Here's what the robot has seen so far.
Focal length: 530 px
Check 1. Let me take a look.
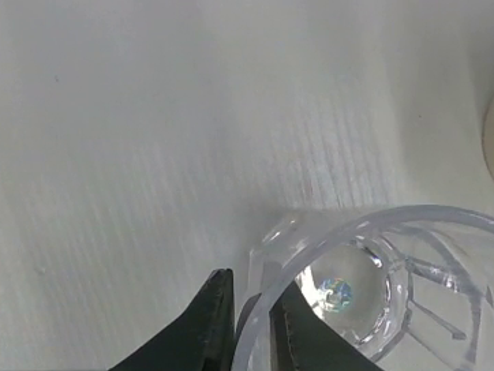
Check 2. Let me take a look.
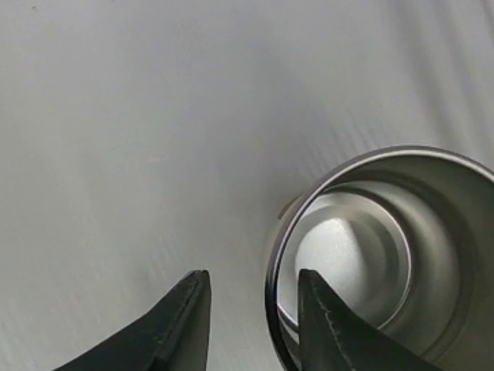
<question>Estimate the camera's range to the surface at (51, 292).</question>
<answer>211 mm.</answer>
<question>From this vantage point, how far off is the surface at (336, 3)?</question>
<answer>225 mm.</answer>
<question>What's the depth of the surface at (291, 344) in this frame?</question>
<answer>141 mm.</answer>
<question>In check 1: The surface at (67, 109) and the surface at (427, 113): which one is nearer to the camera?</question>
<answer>The surface at (67, 109).</answer>
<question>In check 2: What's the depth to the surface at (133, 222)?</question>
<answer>214 mm.</answer>
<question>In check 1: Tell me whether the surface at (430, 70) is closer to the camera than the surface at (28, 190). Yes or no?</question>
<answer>No.</answer>
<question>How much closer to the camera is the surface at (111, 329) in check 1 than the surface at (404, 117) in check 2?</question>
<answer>35 mm.</answer>
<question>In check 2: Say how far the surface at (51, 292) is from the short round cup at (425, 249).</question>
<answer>146 mm.</answer>
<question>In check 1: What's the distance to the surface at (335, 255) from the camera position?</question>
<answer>187 mm.</answer>
